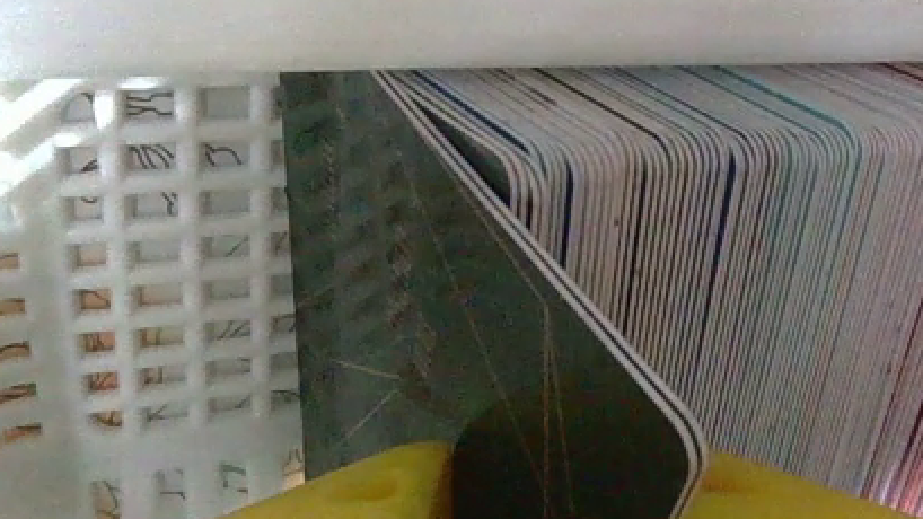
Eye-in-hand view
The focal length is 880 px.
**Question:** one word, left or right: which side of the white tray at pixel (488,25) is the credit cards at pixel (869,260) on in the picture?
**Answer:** Right.

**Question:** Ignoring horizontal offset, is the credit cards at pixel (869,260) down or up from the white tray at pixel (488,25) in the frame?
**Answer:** Down.

